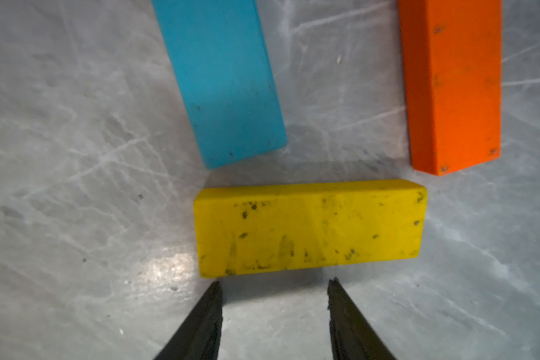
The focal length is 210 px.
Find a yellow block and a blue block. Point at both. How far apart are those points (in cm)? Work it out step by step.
Yellow block: at (294, 226), depth ~ 7.9 cm
Blue block: at (208, 21), depth ~ 6.3 cm
Difference across the image ~ 6.7 cm
Depth difference = 7.9 - 6.3 = 1.6 cm
Straight-line distance = sqrt(difference across the image**2 + depth difference**2) = sqrt(6.7**2 + 1.6**2) = 6.9 cm
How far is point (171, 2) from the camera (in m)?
0.061
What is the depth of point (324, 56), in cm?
8.3
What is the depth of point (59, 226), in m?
0.083
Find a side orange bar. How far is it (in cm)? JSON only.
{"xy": [449, 19], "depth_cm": 7.4}
